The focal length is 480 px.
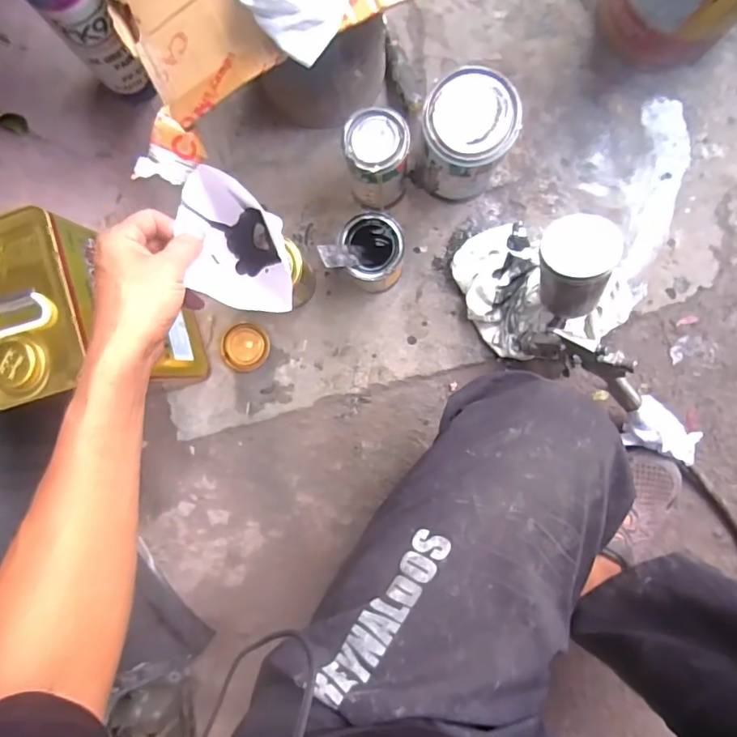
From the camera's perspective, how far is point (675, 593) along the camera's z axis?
0.494m

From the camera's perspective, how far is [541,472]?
0.423 metres

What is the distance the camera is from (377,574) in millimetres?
424

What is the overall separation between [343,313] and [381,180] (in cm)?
18.4

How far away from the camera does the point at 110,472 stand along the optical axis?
1.138 ft

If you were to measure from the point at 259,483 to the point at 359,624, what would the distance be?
32.0 cm

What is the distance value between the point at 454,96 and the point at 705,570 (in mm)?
565

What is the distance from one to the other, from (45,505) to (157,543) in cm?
41.5

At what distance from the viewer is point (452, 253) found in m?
0.648

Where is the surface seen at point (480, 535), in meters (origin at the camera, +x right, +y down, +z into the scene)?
(0.094, 0.140, 0.406)

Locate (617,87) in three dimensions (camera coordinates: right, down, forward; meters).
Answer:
(0.337, -0.380, 0.657)

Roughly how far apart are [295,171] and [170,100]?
7.88 inches

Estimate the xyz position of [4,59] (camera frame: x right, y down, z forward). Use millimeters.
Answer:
(-496, -421, 660)

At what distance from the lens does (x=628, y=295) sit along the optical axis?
619mm

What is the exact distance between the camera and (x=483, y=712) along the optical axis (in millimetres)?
388

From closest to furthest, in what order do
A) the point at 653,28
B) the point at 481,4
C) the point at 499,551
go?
the point at 499,551 < the point at 653,28 < the point at 481,4

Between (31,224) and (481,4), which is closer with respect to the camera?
(31,224)

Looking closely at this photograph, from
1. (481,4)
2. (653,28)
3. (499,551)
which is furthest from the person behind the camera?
(481,4)

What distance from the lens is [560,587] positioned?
428mm

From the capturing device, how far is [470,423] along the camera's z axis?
1.519 feet

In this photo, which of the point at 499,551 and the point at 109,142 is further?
the point at 109,142

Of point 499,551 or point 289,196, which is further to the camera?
point 289,196

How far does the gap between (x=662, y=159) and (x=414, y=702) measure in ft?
2.258
